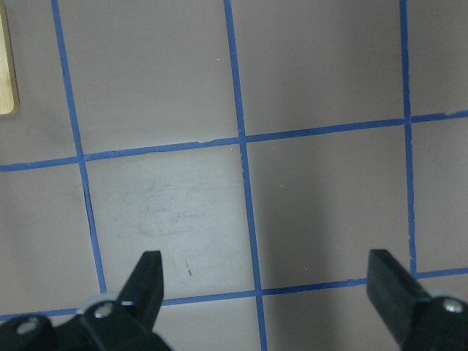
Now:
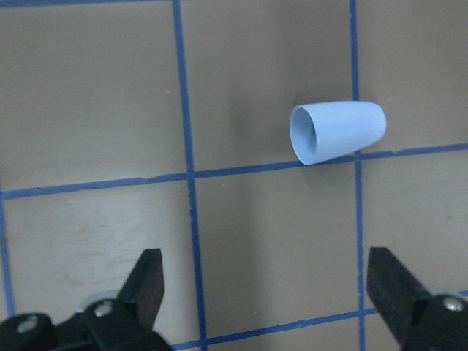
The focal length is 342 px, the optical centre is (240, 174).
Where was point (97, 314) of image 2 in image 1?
on the gripper
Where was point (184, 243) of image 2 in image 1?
[238, 202]
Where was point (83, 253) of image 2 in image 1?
[152, 208]
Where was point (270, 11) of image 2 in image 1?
out of view
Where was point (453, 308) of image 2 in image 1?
on the gripper
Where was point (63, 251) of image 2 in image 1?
[135, 207]
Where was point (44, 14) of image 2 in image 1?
out of view
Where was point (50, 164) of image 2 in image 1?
[123, 131]
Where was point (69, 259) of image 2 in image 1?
[140, 214]
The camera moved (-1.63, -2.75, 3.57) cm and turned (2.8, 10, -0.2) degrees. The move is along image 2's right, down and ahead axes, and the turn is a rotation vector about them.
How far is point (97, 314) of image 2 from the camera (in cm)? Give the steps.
Match in image 1: it moves with the camera, so can't triangulate
Estimated depth ≈ 9.6 cm
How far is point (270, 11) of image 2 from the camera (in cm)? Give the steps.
Match in image 1: out of view, so can't triangulate
Estimated depth ≈ 45.9 cm
